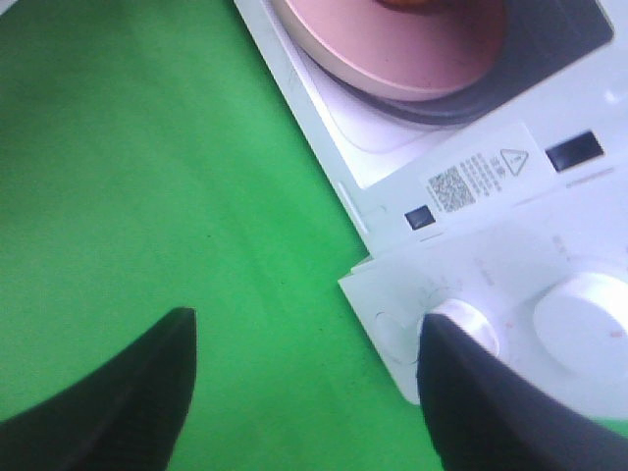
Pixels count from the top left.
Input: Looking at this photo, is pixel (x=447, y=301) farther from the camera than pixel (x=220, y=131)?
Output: nope
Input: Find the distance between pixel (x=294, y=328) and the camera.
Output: 318mm
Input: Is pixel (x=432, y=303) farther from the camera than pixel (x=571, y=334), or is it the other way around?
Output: pixel (x=432, y=303)
